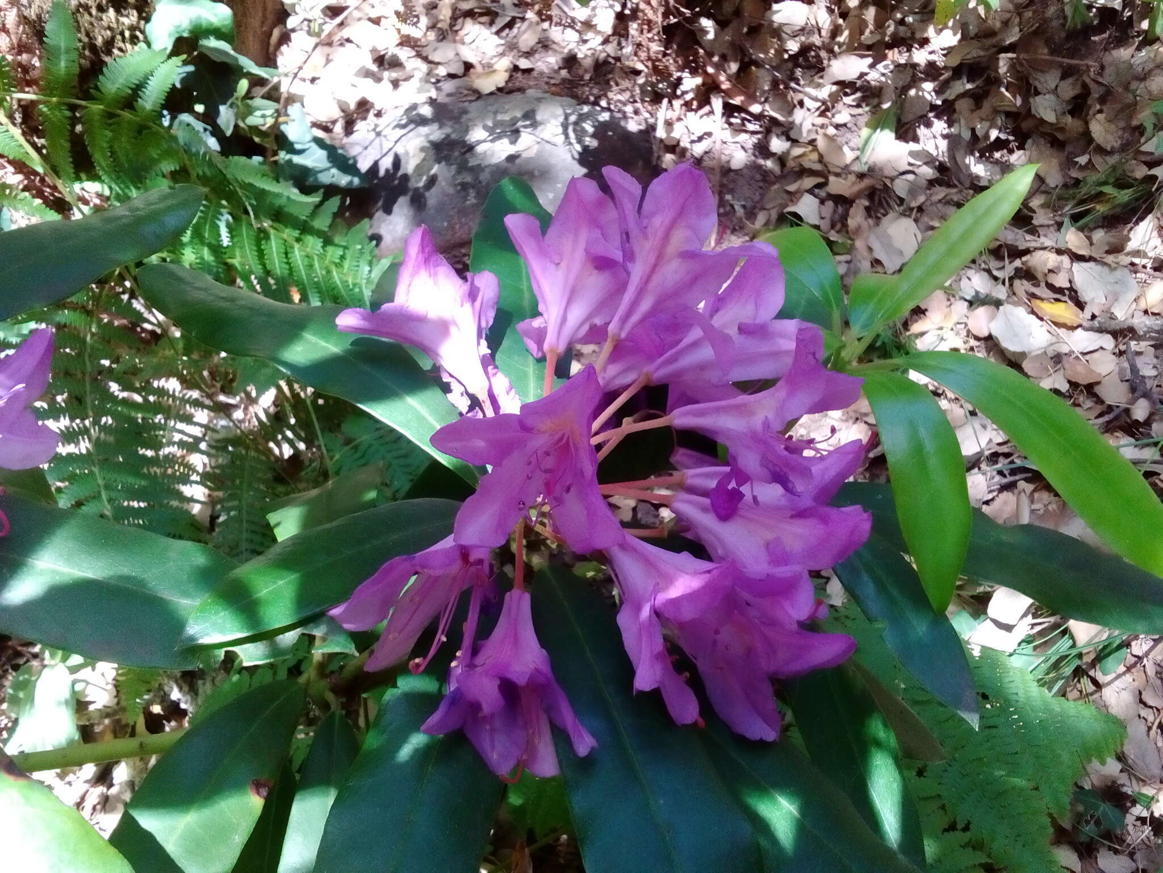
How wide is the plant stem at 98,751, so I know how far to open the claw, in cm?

It measures about 0.7 cm.

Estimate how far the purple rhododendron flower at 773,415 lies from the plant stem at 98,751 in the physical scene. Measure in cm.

I'd say 25.5 cm.

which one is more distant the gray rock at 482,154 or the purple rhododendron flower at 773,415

My answer is the gray rock.

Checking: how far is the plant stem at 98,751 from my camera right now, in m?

Its depth is about 0.322 m.

